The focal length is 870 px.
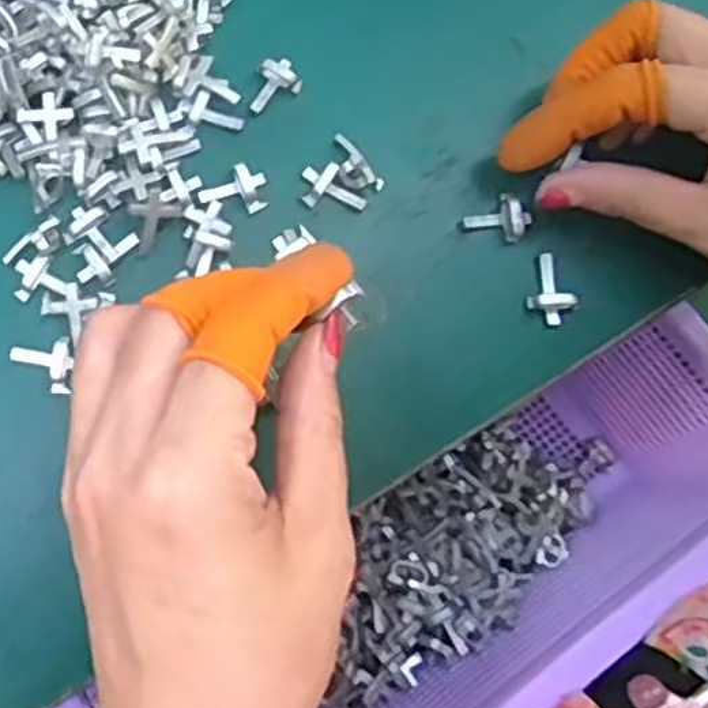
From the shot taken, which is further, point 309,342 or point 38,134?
point 38,134

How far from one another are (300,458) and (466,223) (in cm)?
13.5

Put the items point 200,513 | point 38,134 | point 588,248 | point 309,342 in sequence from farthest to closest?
point 588,248 > point 38,134 > point 309,342 > point 200,513

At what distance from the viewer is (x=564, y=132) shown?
302 mm

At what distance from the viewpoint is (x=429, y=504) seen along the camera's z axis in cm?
40.9

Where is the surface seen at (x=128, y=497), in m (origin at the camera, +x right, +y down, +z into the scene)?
(-0.051, 0.032, 0.198)

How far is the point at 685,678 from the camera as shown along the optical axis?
359 mm

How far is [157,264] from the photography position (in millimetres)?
302

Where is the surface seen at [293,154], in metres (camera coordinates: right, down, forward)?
(-0.022, -0.073, 0.315)

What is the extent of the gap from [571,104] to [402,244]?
2.88 inches

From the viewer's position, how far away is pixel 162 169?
0.296 m

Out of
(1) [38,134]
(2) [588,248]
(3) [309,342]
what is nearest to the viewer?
(3) [309,342]

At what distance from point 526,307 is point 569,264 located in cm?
2.2

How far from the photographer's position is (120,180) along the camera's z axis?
294 millimetres

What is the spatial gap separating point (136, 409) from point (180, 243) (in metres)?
0.105

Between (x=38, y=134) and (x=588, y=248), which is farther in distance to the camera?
(x=588, y=248)

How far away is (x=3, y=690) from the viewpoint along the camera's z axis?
0.282 m

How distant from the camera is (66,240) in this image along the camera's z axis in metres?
0.292

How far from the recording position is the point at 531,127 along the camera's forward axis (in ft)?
1.009

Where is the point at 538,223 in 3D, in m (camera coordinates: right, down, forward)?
(0.064, -0.048, 0.327)

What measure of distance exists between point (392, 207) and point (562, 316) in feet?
0.229

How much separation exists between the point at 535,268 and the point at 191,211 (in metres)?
0.125
